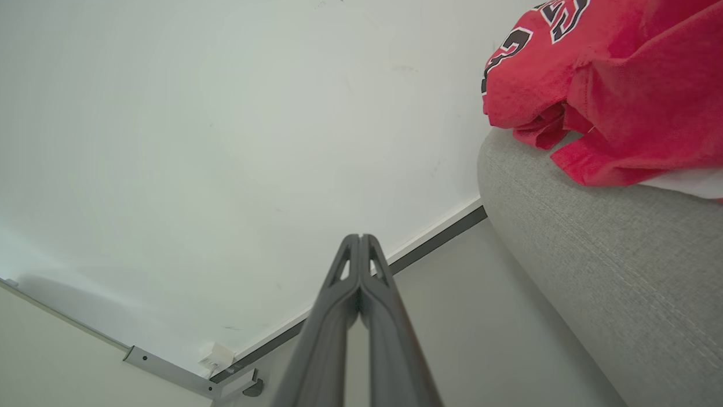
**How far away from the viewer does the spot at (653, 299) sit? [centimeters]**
16.7 centimeters

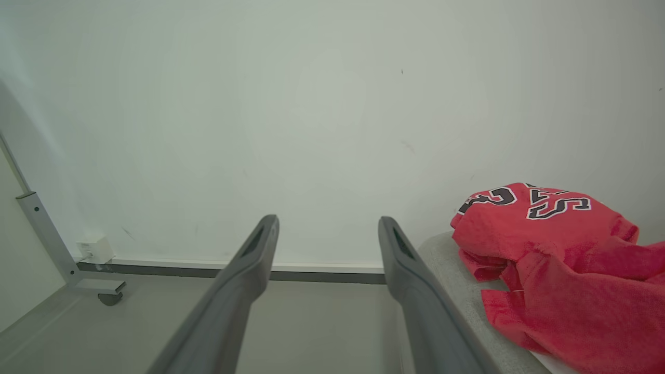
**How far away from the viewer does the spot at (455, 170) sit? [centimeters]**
61.4 centimeters

